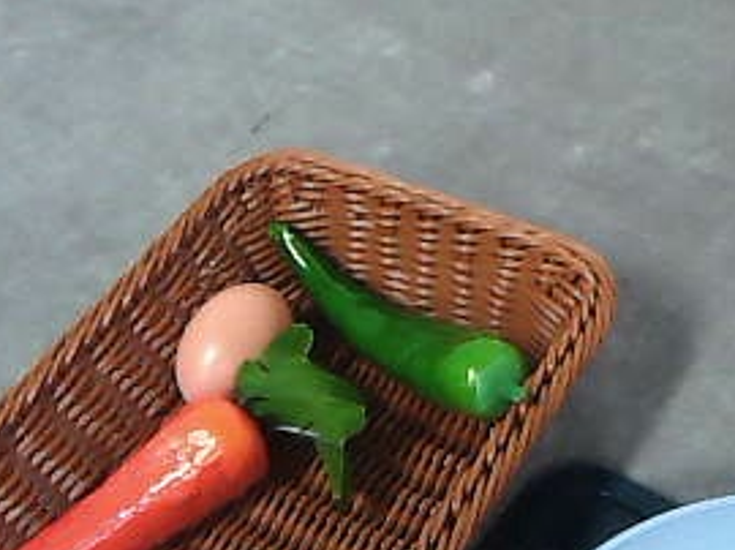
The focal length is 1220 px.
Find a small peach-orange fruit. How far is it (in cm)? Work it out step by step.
Pixel: (235, 336)
Endpoints: (180, 393), (270, 286)
Span in pixels = √((270 - 180)² + (393 - 286)²) = 140 px
Real span ≈ 5.5 cm
Depth = focal length × real span / span in pixels = 1220 × 5.5 / 140 = 47.9 cm
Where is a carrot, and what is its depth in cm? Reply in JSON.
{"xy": [110, 524], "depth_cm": 44.8}
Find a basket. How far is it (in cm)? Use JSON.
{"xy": [436, 205], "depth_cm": 50.3}
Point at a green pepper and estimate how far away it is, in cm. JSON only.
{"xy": [393, 336], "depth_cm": 48.3}
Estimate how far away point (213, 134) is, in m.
0.66
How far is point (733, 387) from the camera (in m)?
0.50
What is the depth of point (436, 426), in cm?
49.5
